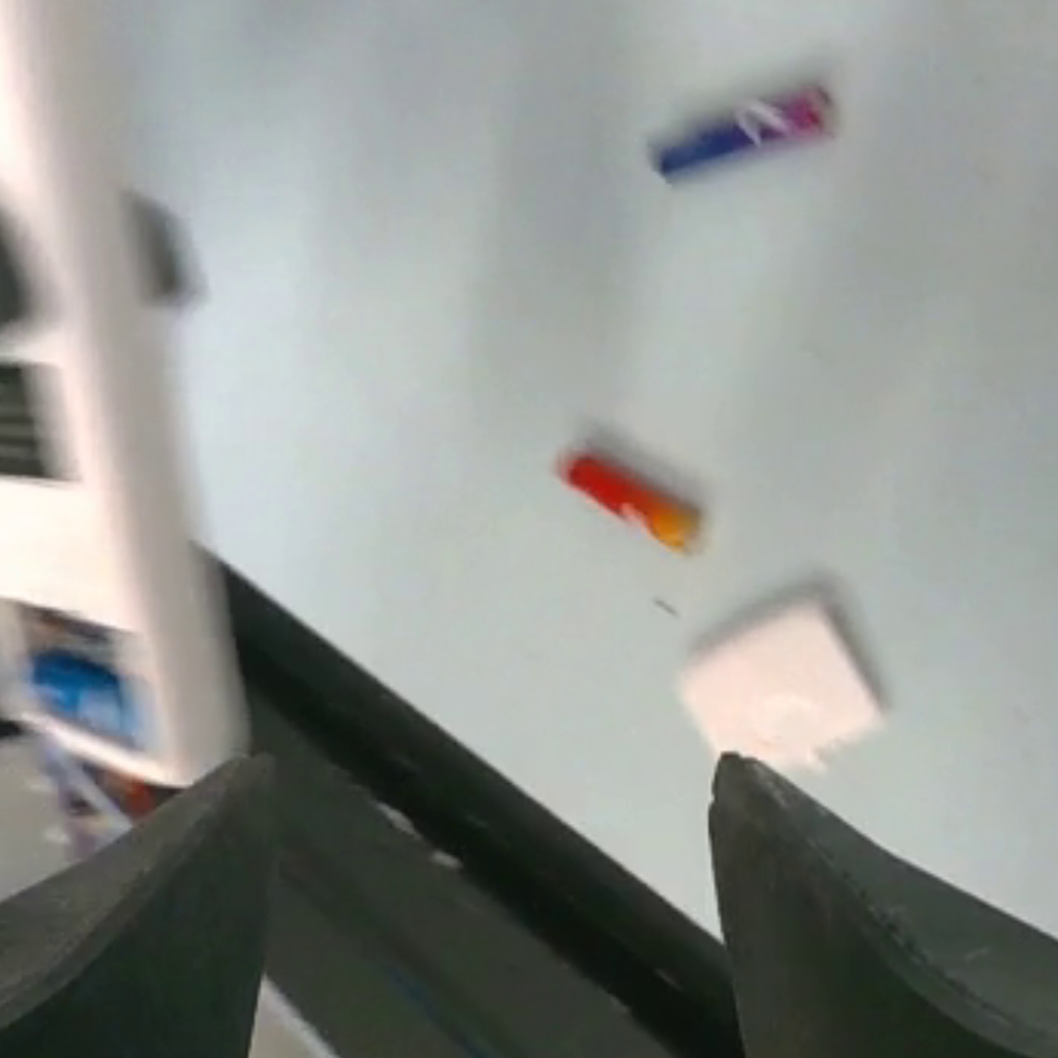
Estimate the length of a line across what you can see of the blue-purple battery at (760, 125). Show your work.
Real size ≈ 4.4 cm
Opposite edges: (651, 157), (831, 105)
Apparent size = sqrt((831 - 651)^2 + (157 - 105)^2) = 187 px
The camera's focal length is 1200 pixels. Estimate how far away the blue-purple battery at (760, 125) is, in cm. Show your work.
Distance from the camera = focal length * real size / apparent size = 1200 * 4.4 / 187 = 28.2 cm
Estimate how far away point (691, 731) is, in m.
0.325
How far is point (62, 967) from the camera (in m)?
0.083
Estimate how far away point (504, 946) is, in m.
0.392
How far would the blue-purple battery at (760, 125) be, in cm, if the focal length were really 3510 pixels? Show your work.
Distance from the camera = focal length * real size / apparent size = 3510 * 4.4 / 187 = 82.6 cm
